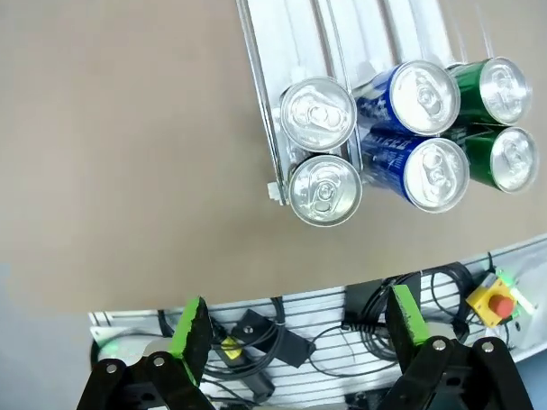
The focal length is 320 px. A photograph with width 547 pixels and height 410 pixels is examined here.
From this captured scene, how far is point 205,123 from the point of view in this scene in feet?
1.121

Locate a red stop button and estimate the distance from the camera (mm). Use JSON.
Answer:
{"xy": [499, 305], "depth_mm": 443}

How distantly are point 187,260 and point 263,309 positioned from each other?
0.232 m

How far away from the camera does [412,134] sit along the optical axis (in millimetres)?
215

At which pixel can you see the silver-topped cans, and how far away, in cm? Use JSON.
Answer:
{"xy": [324, 189], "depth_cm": 22.6}

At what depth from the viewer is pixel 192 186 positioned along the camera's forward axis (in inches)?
14.14

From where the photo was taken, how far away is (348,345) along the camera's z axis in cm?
57.6

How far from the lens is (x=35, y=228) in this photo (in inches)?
14.88

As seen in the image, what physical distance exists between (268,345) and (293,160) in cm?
37.7

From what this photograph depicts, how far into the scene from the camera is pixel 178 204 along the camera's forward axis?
0.365 meters

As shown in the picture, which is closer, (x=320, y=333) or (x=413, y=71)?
(x=413, y=71)

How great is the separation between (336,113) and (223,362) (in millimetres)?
525

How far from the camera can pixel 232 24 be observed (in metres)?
0.314

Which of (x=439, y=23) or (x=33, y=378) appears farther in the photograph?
(x=33, y=378)

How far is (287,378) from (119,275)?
40.6cm

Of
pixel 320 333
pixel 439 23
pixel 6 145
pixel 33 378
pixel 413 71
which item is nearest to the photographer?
pixel 413 71

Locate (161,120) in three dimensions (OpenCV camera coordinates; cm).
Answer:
(-12.5, -9.5, 34.1)

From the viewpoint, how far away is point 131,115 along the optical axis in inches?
13.39

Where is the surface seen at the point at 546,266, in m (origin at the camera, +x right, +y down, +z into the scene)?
(0.558, 0.118, 0.488)
